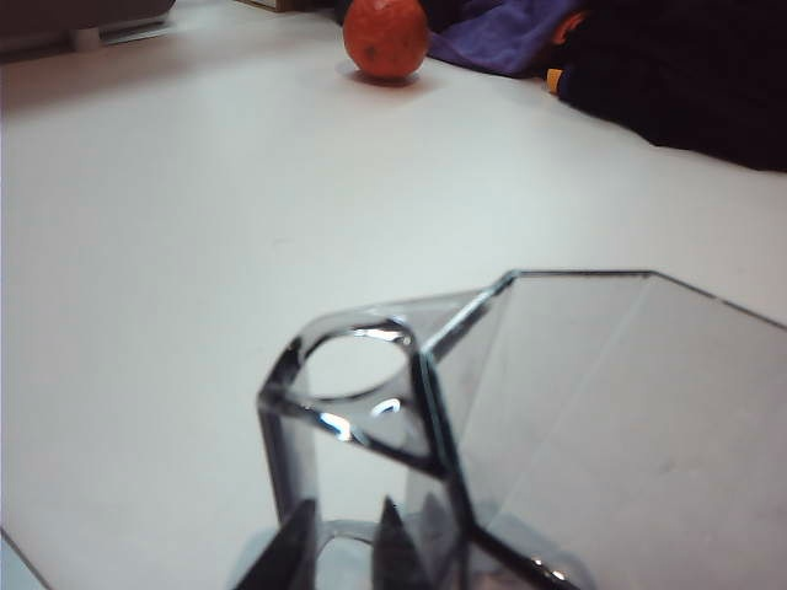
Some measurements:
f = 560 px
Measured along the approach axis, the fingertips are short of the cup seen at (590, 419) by 107 mm.
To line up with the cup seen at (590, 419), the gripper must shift right.
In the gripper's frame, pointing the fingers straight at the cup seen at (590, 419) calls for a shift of 83 mm to the right and 72 mm down.
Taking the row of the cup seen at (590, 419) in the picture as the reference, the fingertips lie below it.
